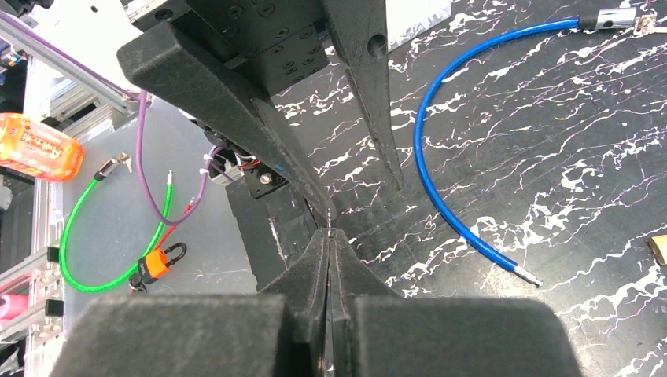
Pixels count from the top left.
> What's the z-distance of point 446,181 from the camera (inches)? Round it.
19 in
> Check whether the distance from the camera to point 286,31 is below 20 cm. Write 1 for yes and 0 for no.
1
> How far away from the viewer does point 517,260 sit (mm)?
407 mm
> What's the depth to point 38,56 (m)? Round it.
0.60 m
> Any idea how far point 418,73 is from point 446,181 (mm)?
194 mm
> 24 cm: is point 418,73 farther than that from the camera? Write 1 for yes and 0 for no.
1
